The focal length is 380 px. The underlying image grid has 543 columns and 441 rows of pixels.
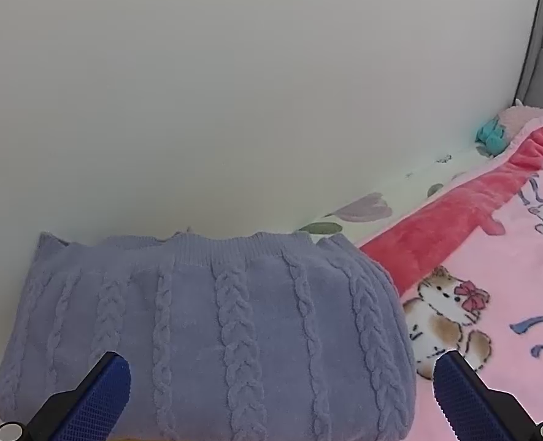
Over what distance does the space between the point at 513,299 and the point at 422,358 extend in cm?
25.9

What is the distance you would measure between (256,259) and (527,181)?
923 millimetres

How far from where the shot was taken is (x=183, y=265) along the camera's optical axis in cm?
42.2

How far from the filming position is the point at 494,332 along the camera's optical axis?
0.552 meters

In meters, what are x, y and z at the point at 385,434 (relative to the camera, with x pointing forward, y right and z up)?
(0.344, 0.121, -0.226)

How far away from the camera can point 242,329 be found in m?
0.376

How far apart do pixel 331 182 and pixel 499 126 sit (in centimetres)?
80.5

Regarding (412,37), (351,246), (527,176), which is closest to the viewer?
(351,246)

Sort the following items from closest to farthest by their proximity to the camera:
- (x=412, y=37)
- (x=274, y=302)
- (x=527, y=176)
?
1. (x=274, y=302)
2. (x=412, y=37)
3. (x=527, y=176)

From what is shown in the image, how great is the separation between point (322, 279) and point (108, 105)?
1.193 ft

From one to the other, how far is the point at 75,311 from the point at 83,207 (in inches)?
7.19

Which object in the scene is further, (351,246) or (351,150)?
(351,150)

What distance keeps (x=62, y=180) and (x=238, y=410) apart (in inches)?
15.25

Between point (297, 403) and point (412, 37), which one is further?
point (412, 37)

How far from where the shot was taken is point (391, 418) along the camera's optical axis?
348 millimetres

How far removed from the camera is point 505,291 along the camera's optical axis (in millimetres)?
624

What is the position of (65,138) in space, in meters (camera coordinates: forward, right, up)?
(0.452, -0.277, 0.116)

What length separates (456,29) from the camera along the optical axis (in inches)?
33.81

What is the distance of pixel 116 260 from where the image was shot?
17.68 inches

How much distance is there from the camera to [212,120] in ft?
1.939

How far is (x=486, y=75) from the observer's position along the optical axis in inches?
42.76

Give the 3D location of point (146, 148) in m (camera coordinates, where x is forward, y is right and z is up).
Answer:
(0.542, -0.186, 0.111)

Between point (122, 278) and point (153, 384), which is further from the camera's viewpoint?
point (122, 278)
